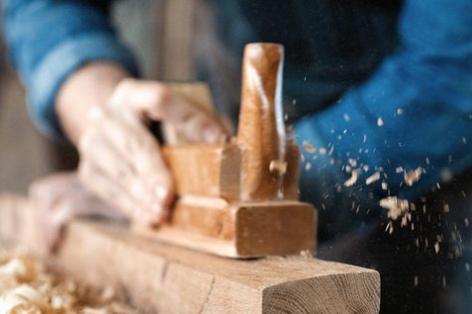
pixel (406,193) vs pixel (136,138) closest = pixel (406,193)
depth of the wooden hand plane = 84 cm
depth to pixel (320,90) = 81 cm
viewer distance to pixel (394,277) = 75 cm
Distance (pixel (394,277), the wooden hand plane at (241,178)) = 15 cm
